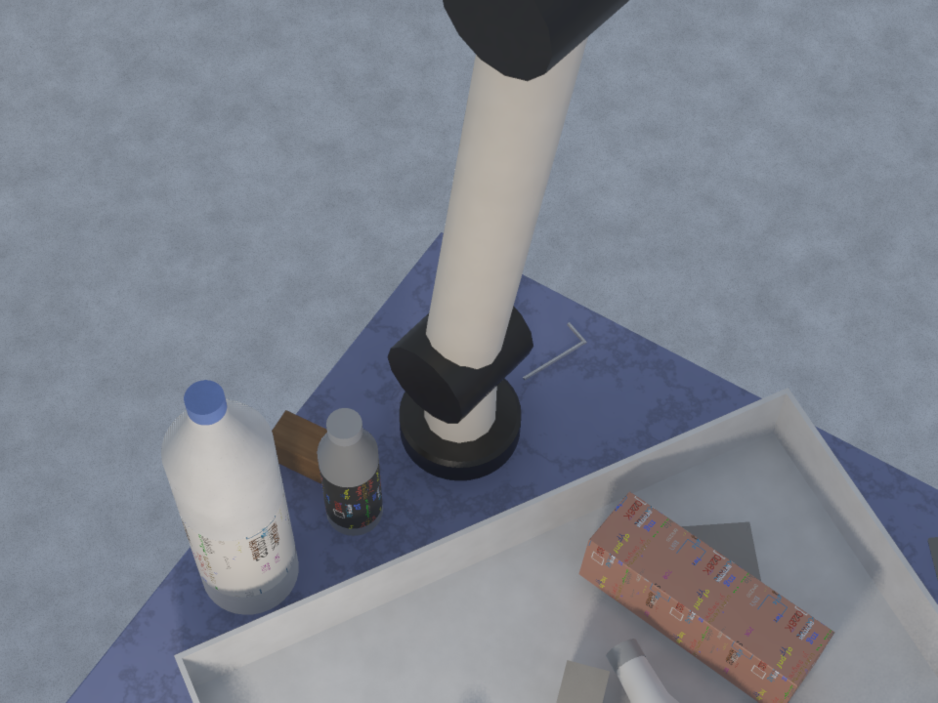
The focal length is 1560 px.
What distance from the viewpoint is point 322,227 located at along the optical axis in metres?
2.467

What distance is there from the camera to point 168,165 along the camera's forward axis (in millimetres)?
2530

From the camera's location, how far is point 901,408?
2300 millimetres

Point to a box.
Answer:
(703, 601)

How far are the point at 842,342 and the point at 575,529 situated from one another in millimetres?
1052

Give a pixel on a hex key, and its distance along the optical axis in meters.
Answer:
(561, 355), 1.535 meters

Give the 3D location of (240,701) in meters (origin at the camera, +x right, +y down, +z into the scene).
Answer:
(-0.198, 0.303, 1.347)

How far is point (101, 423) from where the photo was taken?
2.275m

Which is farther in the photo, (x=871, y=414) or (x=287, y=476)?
(x=871, y=414)

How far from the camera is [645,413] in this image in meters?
1.506

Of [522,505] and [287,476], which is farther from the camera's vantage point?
[287,476]

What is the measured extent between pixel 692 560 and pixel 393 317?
16.08 inches

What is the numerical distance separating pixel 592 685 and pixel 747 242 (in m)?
1.289

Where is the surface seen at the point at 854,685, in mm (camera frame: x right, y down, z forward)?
(337, 292, 1359)

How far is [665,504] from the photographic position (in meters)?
1.451

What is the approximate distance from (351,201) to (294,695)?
4.153 ft

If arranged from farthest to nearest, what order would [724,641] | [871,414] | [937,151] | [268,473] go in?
[937,151]
[871,414]
[724,641]
[268,473]

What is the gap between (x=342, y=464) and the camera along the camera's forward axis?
1328 millimetres

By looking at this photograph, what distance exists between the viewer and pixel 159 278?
241.1cm
